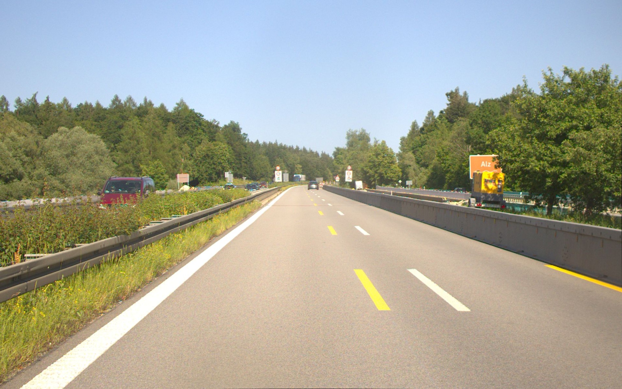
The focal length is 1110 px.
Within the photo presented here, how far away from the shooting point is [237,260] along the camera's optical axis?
20.4 metres

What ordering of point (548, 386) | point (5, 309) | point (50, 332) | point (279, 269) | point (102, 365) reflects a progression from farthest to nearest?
point (279, 269), point (5, 309), point (50, 332), point (102, 365), point (548, 386)

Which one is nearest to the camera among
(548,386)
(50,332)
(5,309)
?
(548,386)

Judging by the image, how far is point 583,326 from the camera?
38.1ft

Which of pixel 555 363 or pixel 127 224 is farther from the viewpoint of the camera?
pixel 127 224

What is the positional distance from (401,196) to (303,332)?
138 feet

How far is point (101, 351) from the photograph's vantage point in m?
9.77

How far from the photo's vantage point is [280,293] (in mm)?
14727

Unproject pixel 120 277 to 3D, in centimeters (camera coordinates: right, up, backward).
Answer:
(-232, -107, -1363)

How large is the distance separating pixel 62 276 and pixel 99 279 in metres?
1.55

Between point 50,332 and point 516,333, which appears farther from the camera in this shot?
point 516,333

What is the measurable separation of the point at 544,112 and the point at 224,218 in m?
20.6

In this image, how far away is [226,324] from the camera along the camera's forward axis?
11660 millimetres

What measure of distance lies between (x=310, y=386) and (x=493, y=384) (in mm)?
1375

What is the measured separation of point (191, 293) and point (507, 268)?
6.45 m

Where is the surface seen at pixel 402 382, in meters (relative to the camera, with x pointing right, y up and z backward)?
(0.70, -1.43, -8.34)

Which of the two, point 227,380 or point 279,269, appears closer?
point 227,380

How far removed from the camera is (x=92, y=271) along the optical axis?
43.6 ft

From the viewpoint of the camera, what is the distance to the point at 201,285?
15.9 m

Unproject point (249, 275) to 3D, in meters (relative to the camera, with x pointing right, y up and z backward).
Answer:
(-0.94, -1.33, -17.39)

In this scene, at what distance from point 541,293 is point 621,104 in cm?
3103

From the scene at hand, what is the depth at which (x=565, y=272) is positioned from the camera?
705 inches

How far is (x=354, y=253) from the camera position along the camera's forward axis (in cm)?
2238
